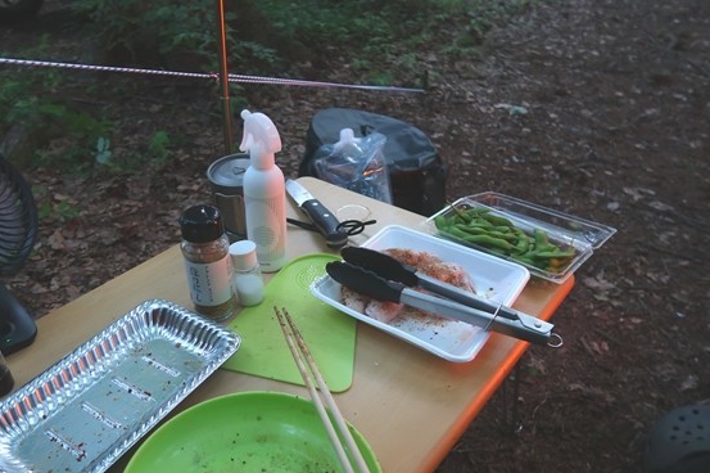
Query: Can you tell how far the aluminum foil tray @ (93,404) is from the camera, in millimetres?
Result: The aluminum foil tray @ (93,404) sits about 555mm away.
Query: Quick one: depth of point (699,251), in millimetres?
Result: 1302mm.
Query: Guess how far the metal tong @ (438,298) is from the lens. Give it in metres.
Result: The metal tong @ (438,298) sits about 0.579m away.
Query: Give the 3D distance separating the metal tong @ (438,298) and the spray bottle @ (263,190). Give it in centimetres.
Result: About 18.9cm.
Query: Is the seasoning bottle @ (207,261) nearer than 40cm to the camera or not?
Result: no
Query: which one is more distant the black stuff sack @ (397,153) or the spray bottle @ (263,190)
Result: The black stuff sack sits farther back.
